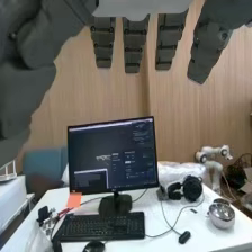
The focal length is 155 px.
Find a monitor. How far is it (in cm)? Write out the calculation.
Location: (112, 154)
Edge pixels: (68, 159), (156, 151)
Apparent span = √((156 - 68)² + (159 - 151)²) = 88 px
Actual span ≈ 53.7 cm
Depth = focal length · actual span / apparent span = 155 · 53.7 / 88 = 94.6 cm
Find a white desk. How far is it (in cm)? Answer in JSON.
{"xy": [160, 242], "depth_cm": 67.3}
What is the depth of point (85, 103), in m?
2.601
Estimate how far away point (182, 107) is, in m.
2.595
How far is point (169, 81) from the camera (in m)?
2.549
